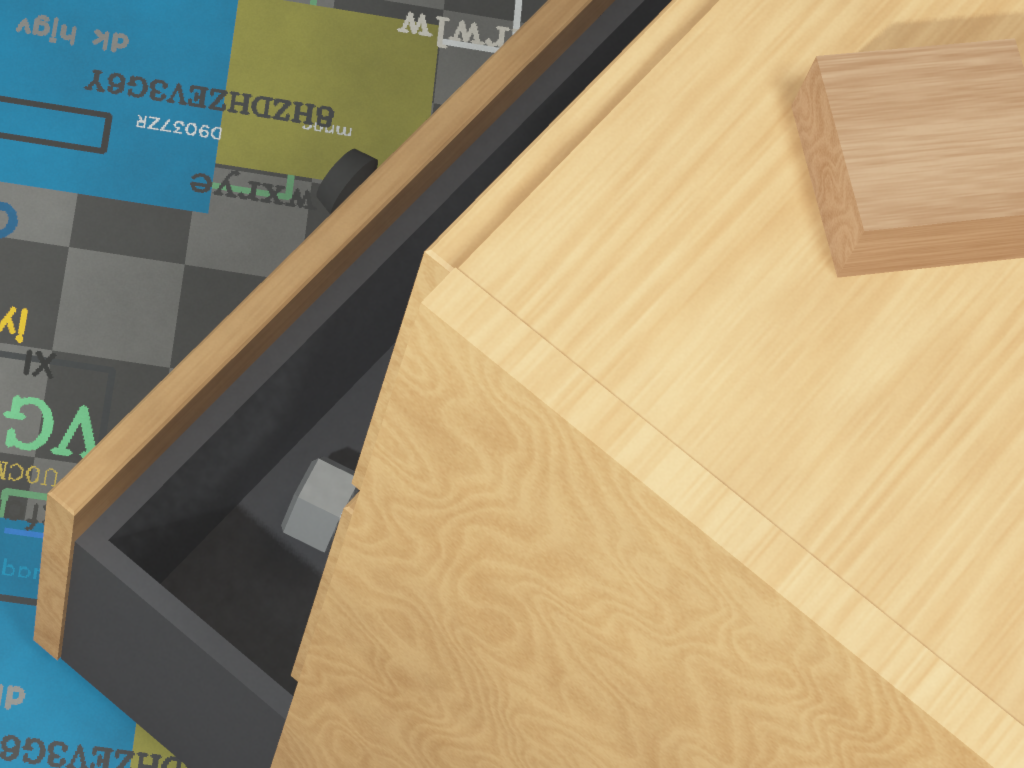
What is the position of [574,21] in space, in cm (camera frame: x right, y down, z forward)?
(2.3, -13.5, 115.5)

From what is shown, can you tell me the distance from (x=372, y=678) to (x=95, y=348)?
14.39 inches

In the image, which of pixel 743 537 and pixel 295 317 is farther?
pixel 295 317

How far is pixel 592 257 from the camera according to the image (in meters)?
0.728

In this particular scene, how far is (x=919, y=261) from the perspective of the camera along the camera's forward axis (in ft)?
2.421

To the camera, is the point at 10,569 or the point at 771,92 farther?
the point at 10,569

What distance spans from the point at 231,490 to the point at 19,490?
9.0 centimetres

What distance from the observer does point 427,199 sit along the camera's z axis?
44.77 inches

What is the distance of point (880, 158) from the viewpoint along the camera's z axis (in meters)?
0.725

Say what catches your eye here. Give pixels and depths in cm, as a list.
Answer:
- block (916, 155): 72.7 cm

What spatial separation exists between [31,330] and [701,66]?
532mm

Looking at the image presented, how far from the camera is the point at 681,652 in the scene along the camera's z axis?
75.3cm

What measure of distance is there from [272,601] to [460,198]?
170 mm

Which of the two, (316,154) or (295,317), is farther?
(316,154)

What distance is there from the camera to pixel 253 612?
117.7 centimetres

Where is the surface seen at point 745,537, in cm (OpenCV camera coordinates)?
(5.3, 3.5, 70.3)

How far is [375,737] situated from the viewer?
934 mm

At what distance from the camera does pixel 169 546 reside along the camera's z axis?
3.758 ft
